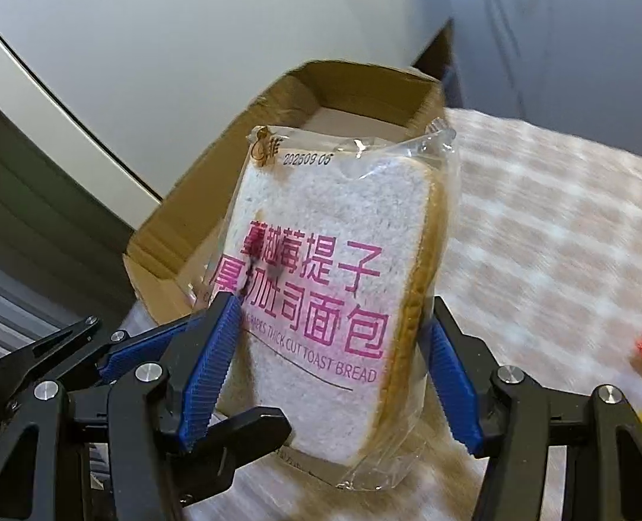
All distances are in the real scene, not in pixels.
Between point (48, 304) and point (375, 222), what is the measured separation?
1.657 feet

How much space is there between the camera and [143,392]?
0.069m

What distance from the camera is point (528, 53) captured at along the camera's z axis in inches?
21.14

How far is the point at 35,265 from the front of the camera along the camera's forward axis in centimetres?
37.6

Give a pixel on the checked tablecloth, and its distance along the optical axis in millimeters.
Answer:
(588, 214), 201 millimeters

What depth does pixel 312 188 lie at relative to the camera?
114 mm

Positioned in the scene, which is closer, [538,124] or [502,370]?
[502,370]

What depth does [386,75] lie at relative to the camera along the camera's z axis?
26.7cm

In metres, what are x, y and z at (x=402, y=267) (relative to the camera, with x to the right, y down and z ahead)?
(0.022, 0.002, 0.096)

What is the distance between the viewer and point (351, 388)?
99 millimetres

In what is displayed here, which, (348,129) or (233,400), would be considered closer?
(233,400)

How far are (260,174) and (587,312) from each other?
7.92 inches

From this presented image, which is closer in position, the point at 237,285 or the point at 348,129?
the point at 237,285

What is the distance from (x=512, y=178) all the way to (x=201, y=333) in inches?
9.50

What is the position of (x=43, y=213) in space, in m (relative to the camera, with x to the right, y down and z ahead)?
(-0.350, -0.046, 0.360)

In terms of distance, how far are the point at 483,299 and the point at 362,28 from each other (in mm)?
420

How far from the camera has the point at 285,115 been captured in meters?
0.345

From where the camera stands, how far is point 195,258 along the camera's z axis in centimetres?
33.5
